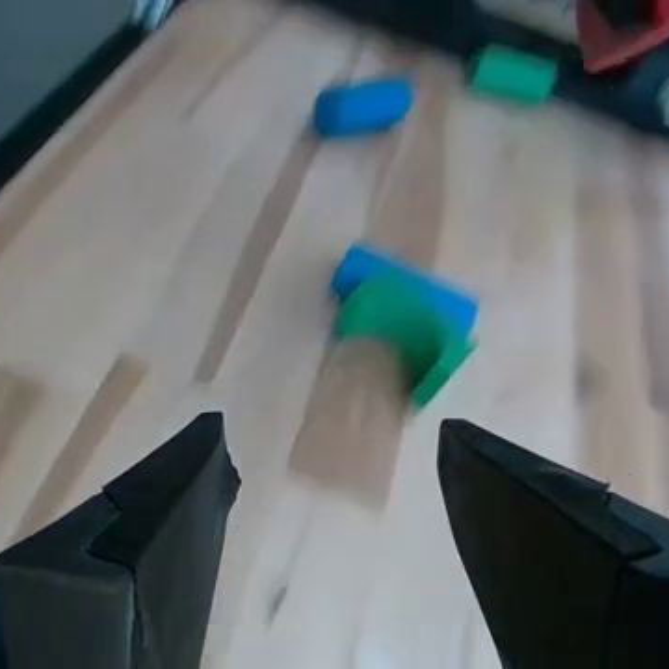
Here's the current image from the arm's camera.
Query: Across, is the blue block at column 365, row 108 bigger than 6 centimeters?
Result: no
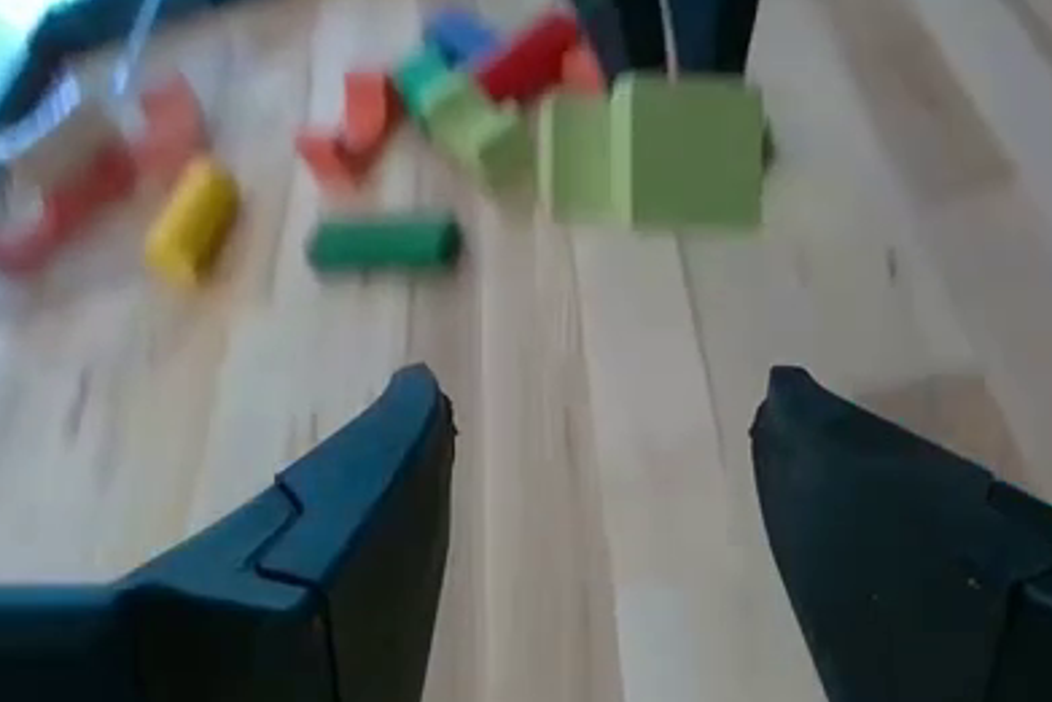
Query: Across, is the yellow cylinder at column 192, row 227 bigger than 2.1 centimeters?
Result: yes
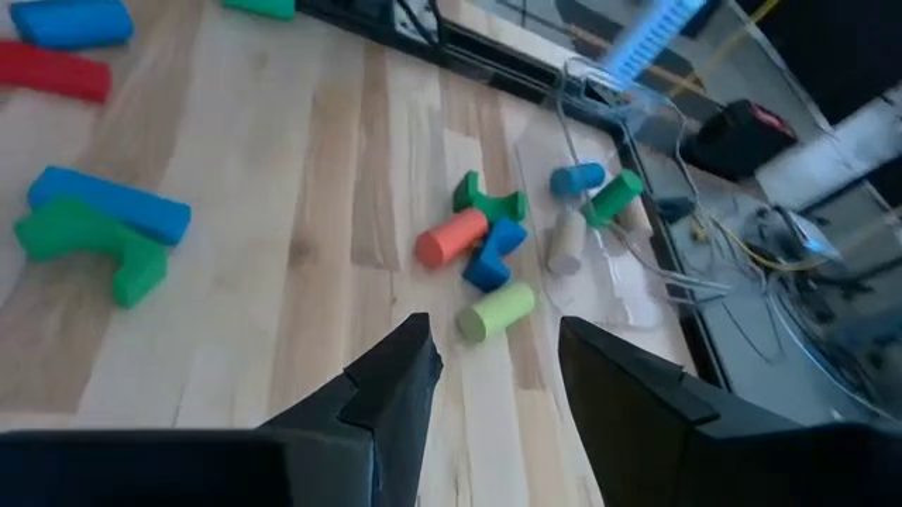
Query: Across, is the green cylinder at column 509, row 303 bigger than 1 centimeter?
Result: yes
